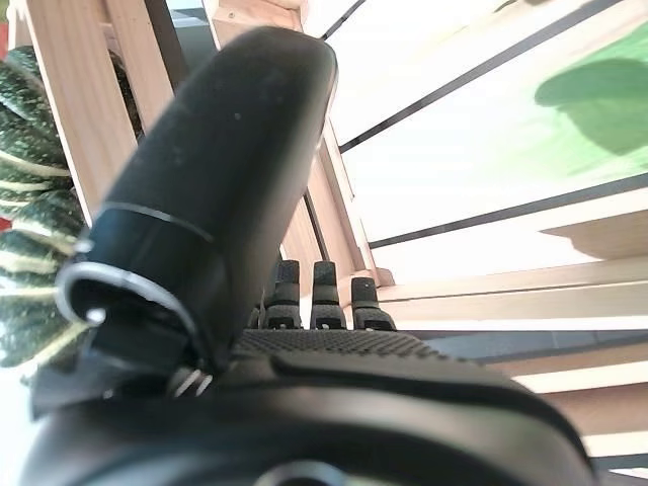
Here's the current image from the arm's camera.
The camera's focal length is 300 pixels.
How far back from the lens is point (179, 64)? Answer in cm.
Somewhere near 28.5 cm.
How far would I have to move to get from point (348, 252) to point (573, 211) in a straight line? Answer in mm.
That's roughly 191 mm.
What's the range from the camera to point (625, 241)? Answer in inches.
Maybe 8.5 in.
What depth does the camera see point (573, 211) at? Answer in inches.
About 9.1 in.
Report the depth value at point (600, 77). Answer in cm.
It's about 20.1 cm away.
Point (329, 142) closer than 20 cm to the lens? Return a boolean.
False
